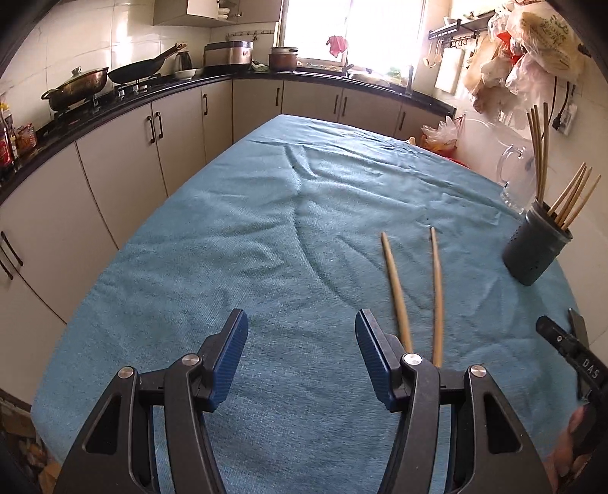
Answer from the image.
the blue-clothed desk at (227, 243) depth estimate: 195 millimetres.
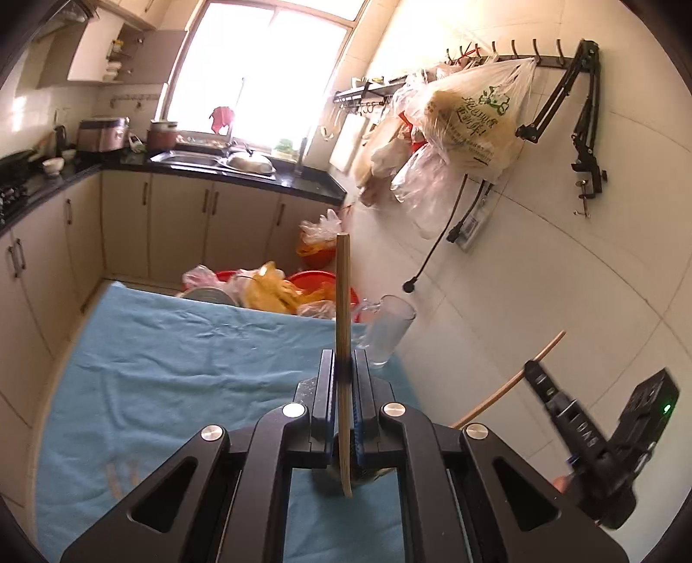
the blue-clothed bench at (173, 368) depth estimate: 375 millimetres.
